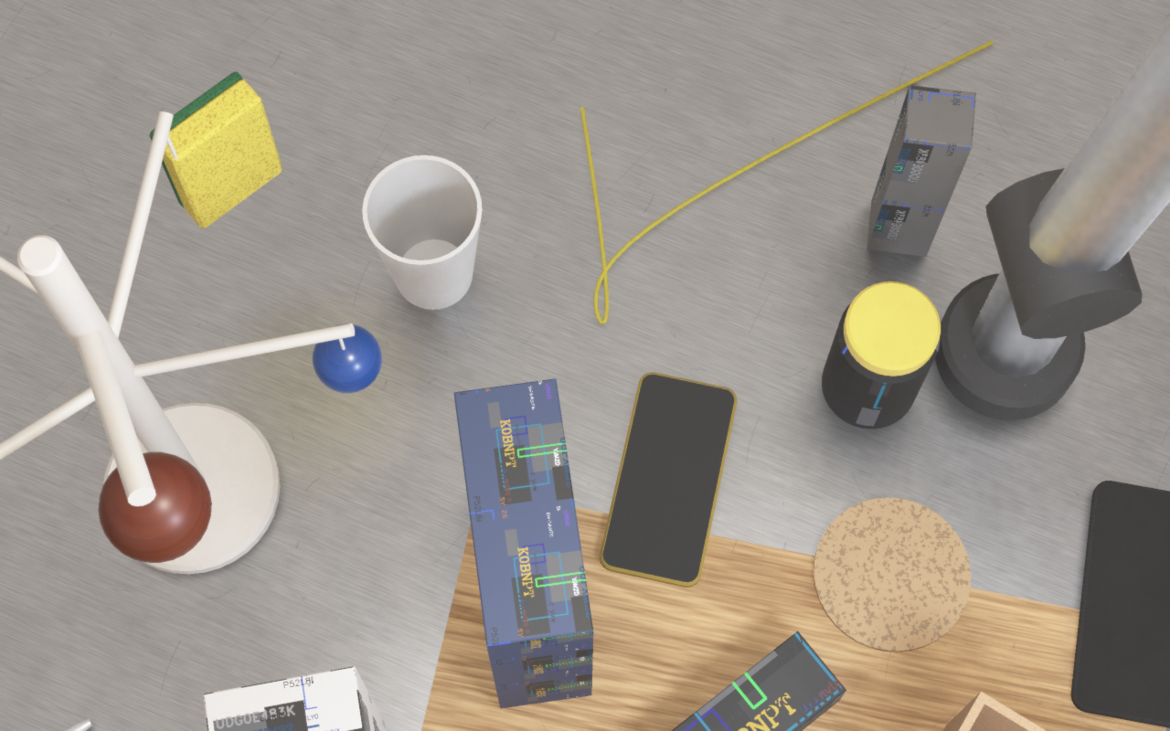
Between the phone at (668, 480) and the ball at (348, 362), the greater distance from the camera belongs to the phone.
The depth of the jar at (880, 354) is 1.26 metres.
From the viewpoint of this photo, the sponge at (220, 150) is 1.18 metres away.
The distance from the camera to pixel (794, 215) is 1.42 metres.
